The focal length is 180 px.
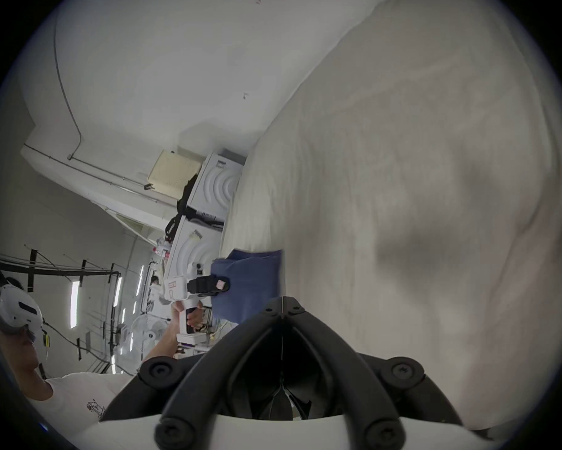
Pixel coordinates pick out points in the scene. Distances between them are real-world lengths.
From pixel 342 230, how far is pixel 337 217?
0.084 ft

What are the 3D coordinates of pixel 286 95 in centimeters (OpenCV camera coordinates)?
(3.3, -83.8, 94.2)

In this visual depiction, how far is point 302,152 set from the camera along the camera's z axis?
1.396 ft

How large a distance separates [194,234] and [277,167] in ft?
2.968

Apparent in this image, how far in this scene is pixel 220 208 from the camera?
1323mm

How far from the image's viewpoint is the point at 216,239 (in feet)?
4.117

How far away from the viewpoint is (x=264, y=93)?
3.112 ft

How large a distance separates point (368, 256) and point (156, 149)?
2297mm

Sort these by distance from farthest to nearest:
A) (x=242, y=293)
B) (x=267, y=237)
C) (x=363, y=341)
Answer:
(x=267, y=237), (x=242, y=293), (x=363, y=341)

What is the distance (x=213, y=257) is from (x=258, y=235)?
2.688 ft

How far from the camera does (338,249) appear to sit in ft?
0.771

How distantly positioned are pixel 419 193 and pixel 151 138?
221.9cm

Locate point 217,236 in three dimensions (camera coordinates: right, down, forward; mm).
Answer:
(-478, 88, 1260)

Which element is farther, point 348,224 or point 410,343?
point 348,224

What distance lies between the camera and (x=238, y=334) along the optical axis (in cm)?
6.8

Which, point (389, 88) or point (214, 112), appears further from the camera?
point (214, 112)

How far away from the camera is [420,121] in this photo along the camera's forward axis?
5.85 inches

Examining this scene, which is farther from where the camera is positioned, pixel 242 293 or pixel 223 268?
pixel 223 268

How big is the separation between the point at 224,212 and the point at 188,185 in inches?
15.49

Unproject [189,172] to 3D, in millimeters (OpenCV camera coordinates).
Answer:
(-877, -506, 1500)

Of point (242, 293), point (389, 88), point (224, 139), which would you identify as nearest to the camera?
point (389, 88)

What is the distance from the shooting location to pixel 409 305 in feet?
0.411

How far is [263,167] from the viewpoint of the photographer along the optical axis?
0.748 m
